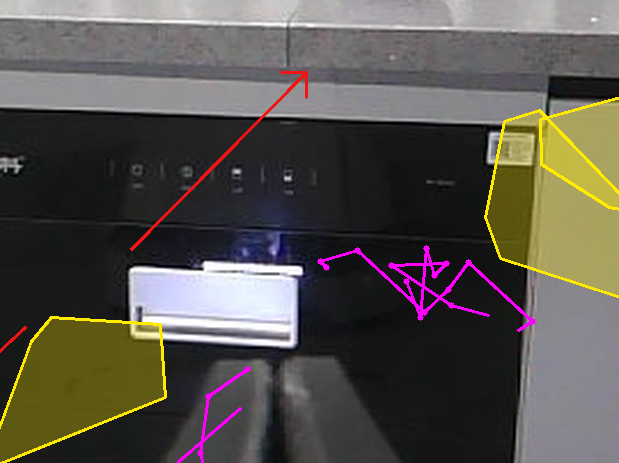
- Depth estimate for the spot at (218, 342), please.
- Roughly 1111 mm from the viewpoint.
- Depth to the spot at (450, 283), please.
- It's about 1060 mm away.
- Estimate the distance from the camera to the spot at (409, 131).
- 1008 mm, roughly.
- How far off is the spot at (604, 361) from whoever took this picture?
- The camera is 1068 mm from the spot at (604, 361).
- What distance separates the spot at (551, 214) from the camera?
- Close to 1017 mm.
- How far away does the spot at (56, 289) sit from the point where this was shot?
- About 1107 mm.
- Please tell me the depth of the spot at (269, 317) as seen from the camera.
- 1094 mm from the camera.
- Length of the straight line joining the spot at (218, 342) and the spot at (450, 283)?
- They're about 232 mm apart.
